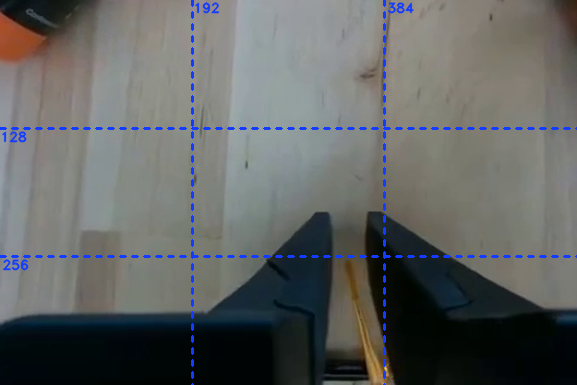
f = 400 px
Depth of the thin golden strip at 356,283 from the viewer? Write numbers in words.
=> four inches
